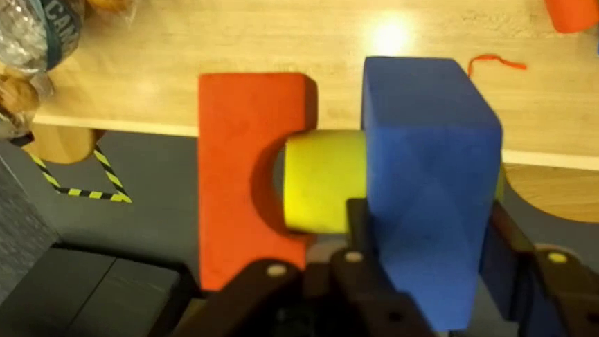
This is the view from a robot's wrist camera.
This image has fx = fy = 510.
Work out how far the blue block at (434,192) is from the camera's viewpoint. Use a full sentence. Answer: The blue block at (434,192) is at a depth of 145 millimetres.
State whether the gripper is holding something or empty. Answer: Holding a block
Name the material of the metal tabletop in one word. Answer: Wood
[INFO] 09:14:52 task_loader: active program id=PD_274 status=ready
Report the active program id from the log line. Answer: The active program id is PD_274.
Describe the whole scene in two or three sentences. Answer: A dark gripper holds a blue block over the edge of a light wooden table. Beside it are a yellow piece and a red block with a curved cutout. A clear plastic bag with brown items sits at the upper left, and a short red string lies on the table, with a dark floor below.
